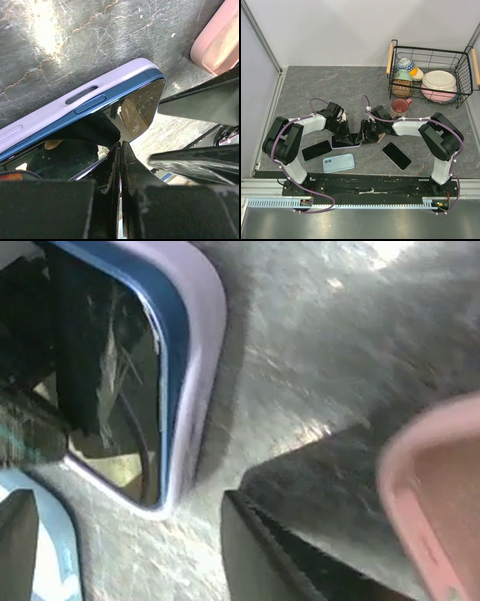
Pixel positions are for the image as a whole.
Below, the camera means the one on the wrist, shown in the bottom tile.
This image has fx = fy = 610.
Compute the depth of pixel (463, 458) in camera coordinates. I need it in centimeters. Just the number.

11.0

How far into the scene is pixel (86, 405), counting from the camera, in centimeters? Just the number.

14.8

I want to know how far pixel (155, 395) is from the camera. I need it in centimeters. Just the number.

12.7

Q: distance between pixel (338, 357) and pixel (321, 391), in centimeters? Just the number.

0.9

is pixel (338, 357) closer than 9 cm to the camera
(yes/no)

no

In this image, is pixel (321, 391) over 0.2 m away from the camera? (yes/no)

no

